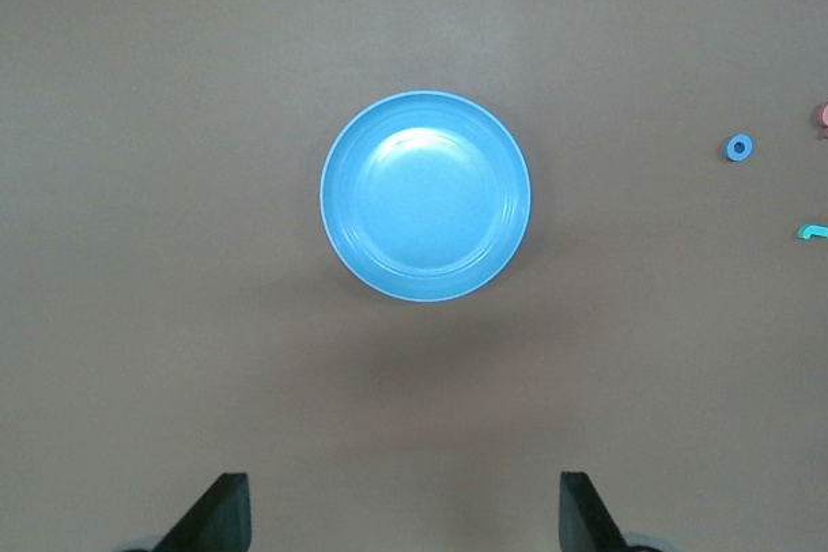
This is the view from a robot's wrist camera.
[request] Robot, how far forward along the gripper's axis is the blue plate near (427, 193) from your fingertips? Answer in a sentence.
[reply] Along the tool axis, the blue plate sits beyond the tool tip by 0.357m.
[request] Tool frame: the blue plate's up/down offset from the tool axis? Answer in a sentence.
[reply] In the gripper's frame, the blue plate sits relative to its pointing line, up or down, at 0.119m up.
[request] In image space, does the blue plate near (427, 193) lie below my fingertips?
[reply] No.
